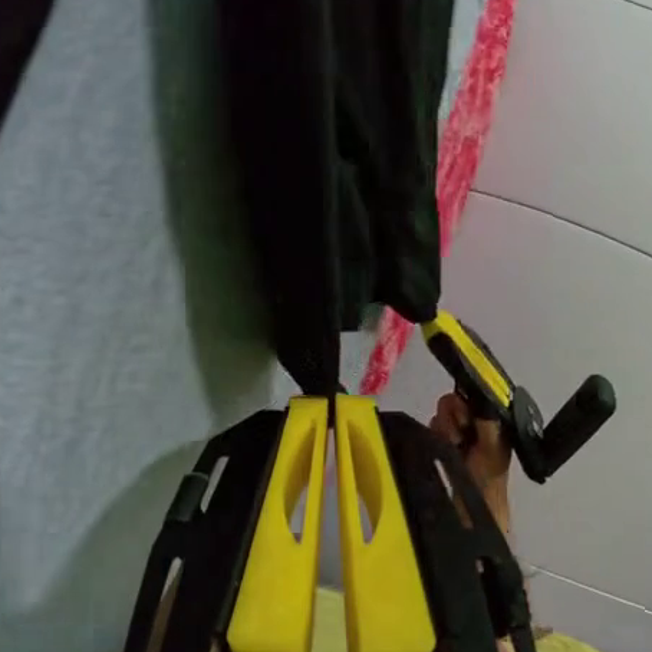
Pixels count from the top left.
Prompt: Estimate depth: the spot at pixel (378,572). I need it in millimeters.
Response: Roughly 66 mm from the viewpoint.

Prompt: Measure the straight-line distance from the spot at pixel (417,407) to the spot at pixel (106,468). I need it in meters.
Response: Looks like 0.600 m.

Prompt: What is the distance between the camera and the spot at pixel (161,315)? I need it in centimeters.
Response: The depth is 14.1 cm.

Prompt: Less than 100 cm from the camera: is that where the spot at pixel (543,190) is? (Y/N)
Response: Y.

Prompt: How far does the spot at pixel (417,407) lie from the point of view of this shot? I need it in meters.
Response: Maybe 0.676 m.

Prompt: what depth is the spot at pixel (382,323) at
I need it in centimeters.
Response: 44.6 cm or so.

